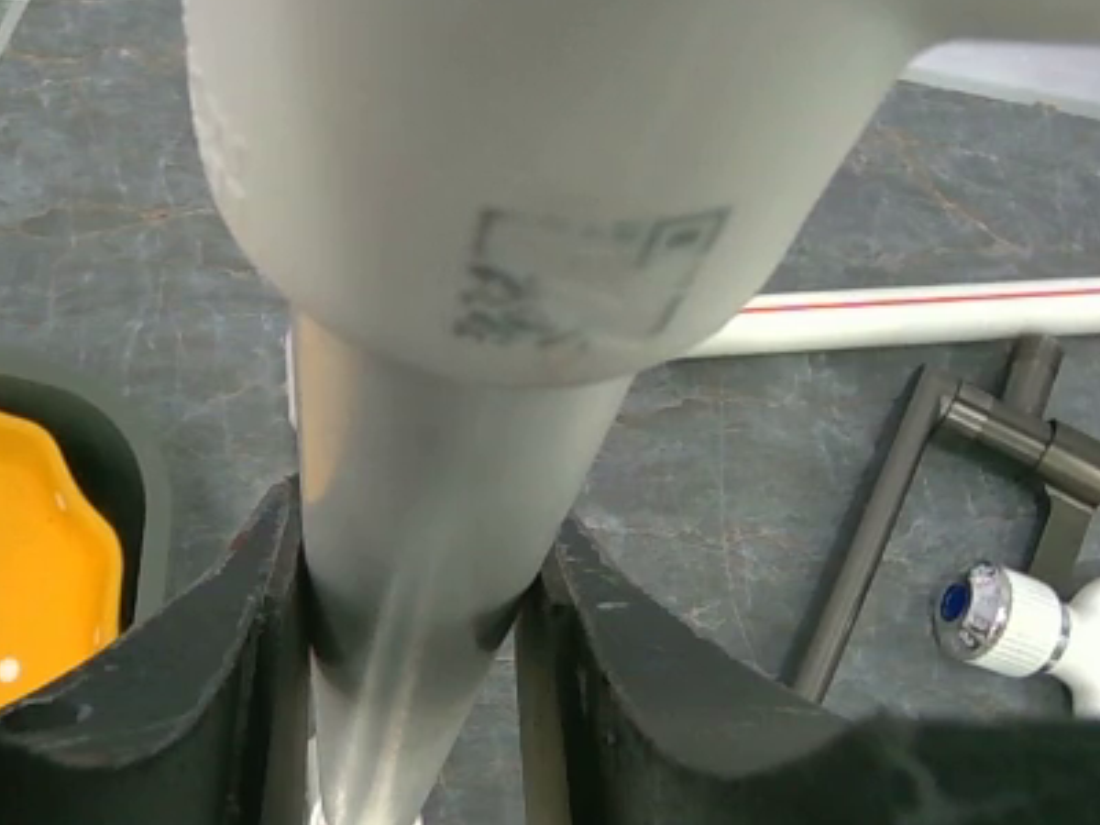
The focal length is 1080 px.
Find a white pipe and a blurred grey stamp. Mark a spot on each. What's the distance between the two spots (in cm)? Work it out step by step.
White pipe: pixel (452, 45), depth ≈ 5.1 cm
Blurred grey stamp: pixel (603, 273), depth ≈ 6.1 cm
Offset in the image plane ≈ 1.3 cm
Depth offset = 6.1 - 5.1 = 1.0 cm
Distance = √(offset in the image plane² + depth offset²) = √(1.3² + 1.0²) = 1.6 cm
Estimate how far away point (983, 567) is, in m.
0.396
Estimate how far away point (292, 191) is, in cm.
6.4
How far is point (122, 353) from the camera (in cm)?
44.6
